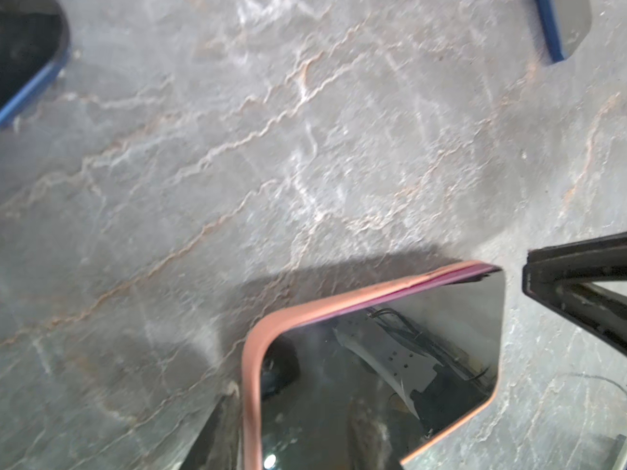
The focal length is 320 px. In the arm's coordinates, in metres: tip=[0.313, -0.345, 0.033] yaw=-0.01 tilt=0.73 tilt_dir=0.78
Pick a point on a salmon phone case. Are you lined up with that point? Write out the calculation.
Salmon phone case: at (294, 317)
Going straight down, the gripper lands at: (271, 396)
Gap right in the image ≈ 0.008 m
Gap up in the image ≈ 0.023 m
Image right, in the arm's axes = (cos(yaw), sin(yaw)) = (cos(-0.01), sin(-0.01)) = (1.000, -0.010)
Image up, in the arm's axes = (-sin(yaw), cos(yaw)) = (0.010, 1.000)
Move = gap right * image right + gap up * image up = 0.008 * (1.000, -0.010) + 0.023 * (0.010, 1.000) = (0.008, 0.023) m
Target = tip + move = (0.313, -0.345) + (0.008, 0.023) = (0.321, -0.322) m
Length of the move = sqrt(0.008^2 + 0.023^2) = 0.024 m
Lined up (within 0.02 m)? 0.024 >= 0.02, so no
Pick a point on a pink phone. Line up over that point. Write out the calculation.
Pink phone: at (400, 343)
Going straight down, the gripper lands at: (271, 396)
Gap right in the image ≈ 0.061 m
Gap up in the image ≈ 0.006 m
Image right, in the arm's axes = (cos(yaw), sin(yaw)) = (cos(-0.01), sin(-0.01)) = (1.000, -0.010)
Image up, in the arm's axes = (-sin(yaw), cos(yaw)) = (0.010, 1.000)
Move = gap right * image right + gap up * image up = 0.061 * (1.000, -0.010) + 0.006 * (0.010, 1.000) = (0.061, 0.005) m
Target = tip + move = (0.313, -0.345) + (0.061, 0.005) = (0.374, -0.340) m
Length of the move = sqrt(0.061^2 + 0.005^2) = 0.061 m
Lined up before the move (within 0.02 m)? 0.061 >= 0.02, so no
